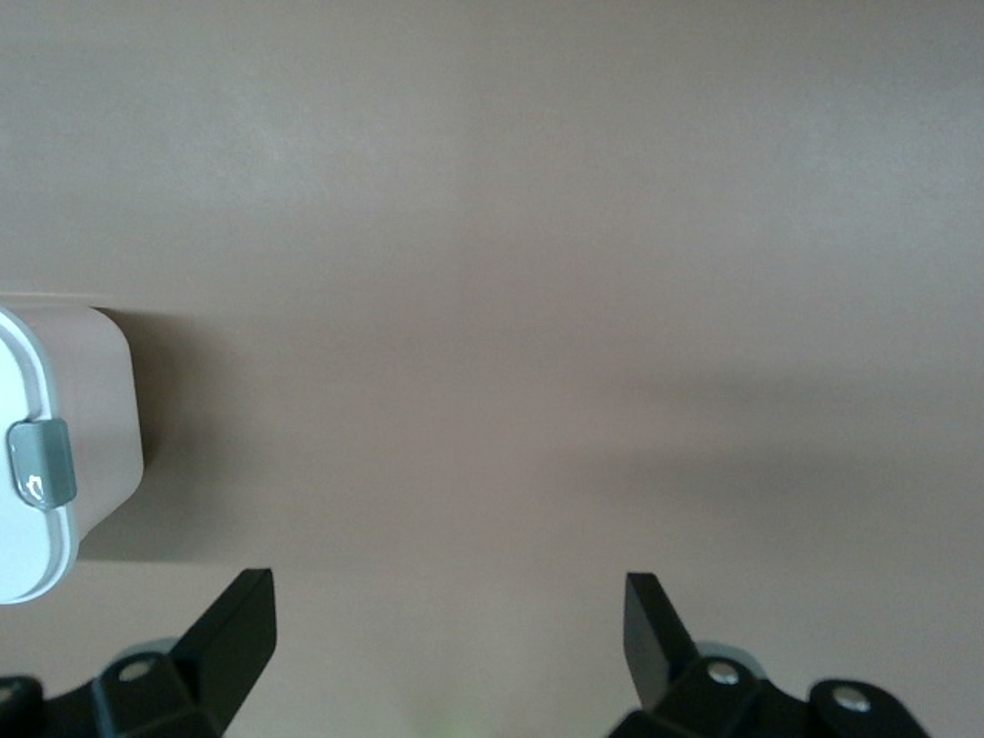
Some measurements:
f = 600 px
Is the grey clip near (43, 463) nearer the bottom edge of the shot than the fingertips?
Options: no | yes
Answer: no
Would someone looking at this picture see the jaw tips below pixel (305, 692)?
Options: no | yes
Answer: no
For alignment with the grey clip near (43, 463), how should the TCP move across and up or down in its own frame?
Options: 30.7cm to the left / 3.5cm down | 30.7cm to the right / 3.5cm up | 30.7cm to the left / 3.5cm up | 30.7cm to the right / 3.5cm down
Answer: 30.7cm to the left / 3.5cm down
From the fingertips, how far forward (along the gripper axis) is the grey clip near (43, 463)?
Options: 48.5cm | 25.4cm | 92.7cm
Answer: 25.4cm
